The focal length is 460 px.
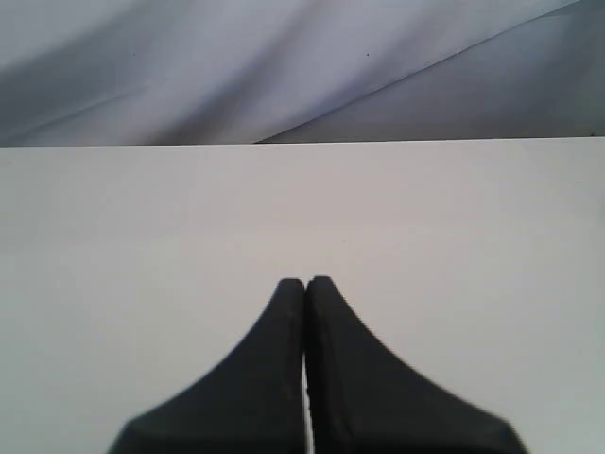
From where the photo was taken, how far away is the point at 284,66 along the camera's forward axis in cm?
92.8

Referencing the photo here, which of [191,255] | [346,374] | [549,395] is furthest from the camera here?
[191,255]

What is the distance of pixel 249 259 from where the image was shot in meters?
0.454

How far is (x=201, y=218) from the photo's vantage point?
520mm

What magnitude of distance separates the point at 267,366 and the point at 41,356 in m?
0.348

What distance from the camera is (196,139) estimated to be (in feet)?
3.237

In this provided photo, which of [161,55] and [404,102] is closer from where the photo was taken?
[161,55]

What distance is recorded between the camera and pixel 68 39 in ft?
2.821

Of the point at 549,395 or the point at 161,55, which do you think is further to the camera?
the point at 161,55

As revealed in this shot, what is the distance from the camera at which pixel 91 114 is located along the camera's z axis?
3.118 ft

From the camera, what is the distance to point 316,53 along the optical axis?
921 mm

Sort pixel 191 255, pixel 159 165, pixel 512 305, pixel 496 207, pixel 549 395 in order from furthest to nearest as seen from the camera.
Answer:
pixel 159 165 > pixel 496 207 > pixel 191 255 > pixel 512 305 > pixel 549 395

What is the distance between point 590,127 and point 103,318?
3.635ft

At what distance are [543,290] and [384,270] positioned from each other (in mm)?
139

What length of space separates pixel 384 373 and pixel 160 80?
3.073 feet

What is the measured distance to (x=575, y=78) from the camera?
3.305 ft

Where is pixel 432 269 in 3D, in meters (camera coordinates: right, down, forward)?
(0.125, 0.060, 0.443)

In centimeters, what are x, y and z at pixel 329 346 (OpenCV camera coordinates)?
(0.5, 2.5, 8.2)

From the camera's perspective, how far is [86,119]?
0.954m

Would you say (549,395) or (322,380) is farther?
(549,395)

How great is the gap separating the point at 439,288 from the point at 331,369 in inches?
14.52

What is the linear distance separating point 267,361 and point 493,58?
1033 mm

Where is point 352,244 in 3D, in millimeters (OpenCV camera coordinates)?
(53, 40, 478)
